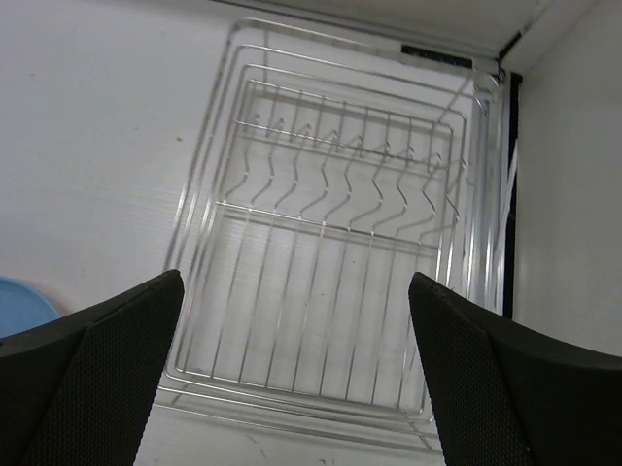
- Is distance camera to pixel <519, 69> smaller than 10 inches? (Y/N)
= N
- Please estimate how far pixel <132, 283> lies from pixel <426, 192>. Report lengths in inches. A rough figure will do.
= 15
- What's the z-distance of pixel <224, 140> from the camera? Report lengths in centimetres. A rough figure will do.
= 49
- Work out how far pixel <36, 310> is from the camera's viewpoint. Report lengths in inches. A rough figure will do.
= 17
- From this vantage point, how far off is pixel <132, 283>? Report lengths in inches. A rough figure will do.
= 18
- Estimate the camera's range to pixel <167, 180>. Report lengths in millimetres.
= 473
